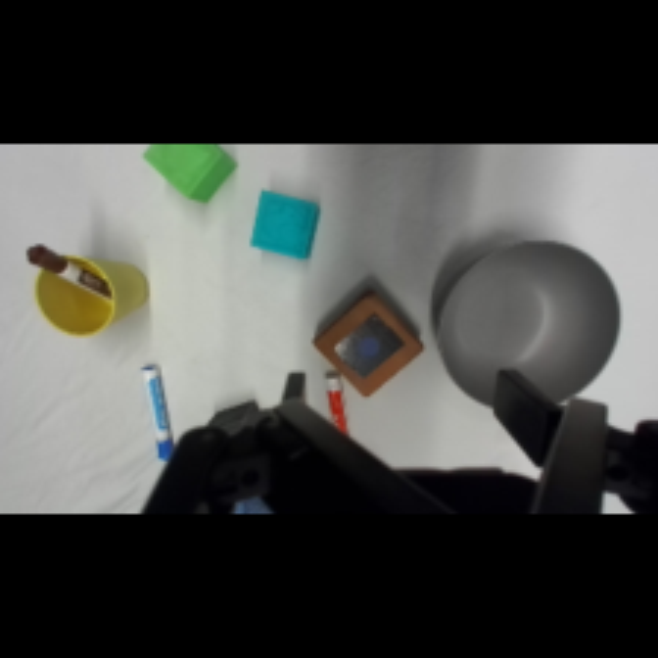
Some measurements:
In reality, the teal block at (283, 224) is 6.1 cm wide.
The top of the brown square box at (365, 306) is 3.9 cm above the work surface.
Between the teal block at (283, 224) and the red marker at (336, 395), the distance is 20.4 cm.
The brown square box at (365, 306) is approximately 8.7 cm in width.
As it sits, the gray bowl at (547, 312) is 4.9 cm tall.
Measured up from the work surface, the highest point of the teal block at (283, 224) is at 5.0 cm.
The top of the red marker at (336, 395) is 1.5 cm above the work surface.
